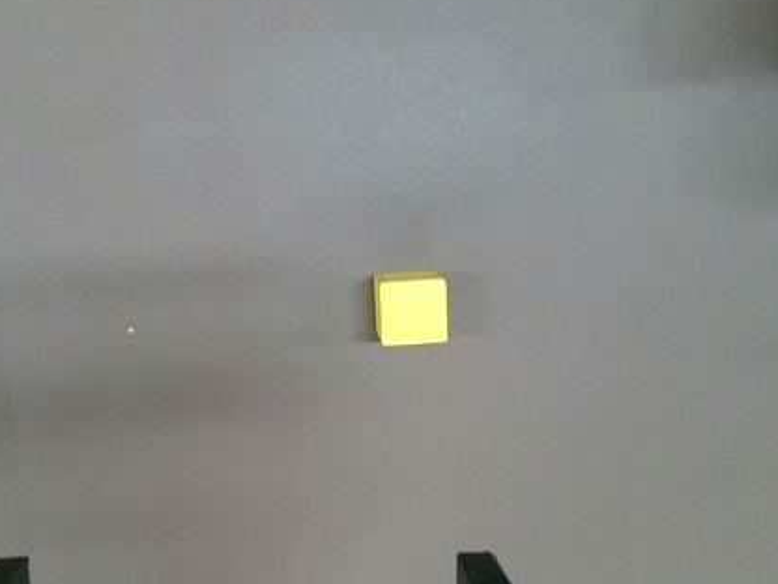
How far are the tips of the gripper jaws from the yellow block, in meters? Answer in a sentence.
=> Distance is 0.397 meters.
